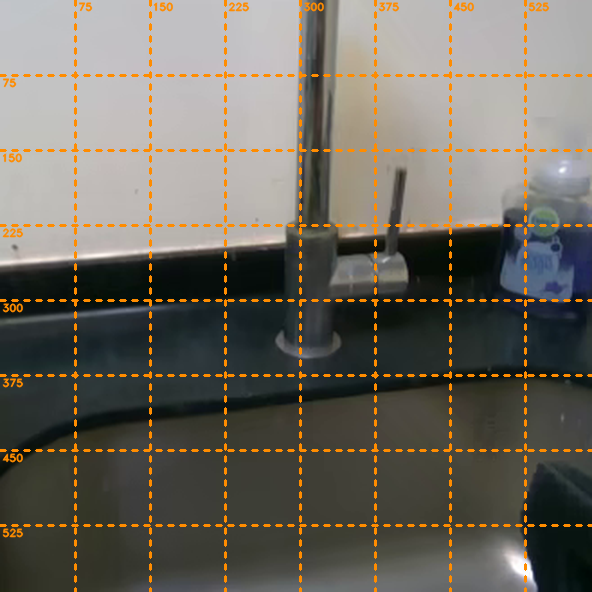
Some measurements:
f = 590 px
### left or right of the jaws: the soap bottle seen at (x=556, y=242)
Right for the soap bottle seen at (x=556, y=242).

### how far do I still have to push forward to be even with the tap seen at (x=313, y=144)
29 cm more.

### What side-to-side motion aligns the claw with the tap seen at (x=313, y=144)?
4 cm right, roughly.

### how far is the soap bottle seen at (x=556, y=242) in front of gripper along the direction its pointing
35 cm forward.

